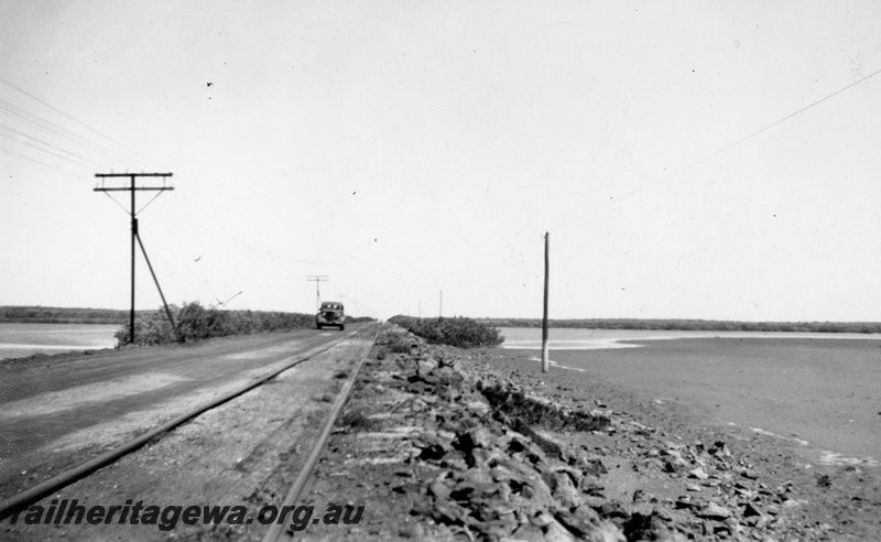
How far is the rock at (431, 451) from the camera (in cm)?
639.1
